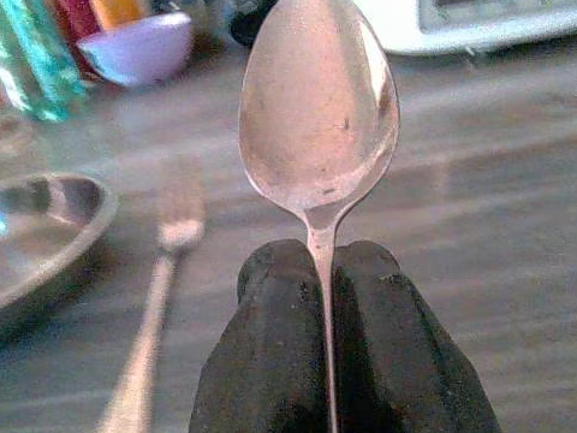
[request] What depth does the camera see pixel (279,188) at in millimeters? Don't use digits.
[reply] one hundred twenty-one millimetres
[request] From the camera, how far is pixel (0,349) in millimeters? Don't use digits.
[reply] two hundred ten millimetres
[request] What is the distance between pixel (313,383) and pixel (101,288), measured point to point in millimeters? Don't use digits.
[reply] one hundred ninety-eight millimetres
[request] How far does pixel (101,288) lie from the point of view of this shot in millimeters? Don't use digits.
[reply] two hundred thirty-five millimetres
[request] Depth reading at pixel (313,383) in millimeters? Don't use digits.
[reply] sixty-one millimetres
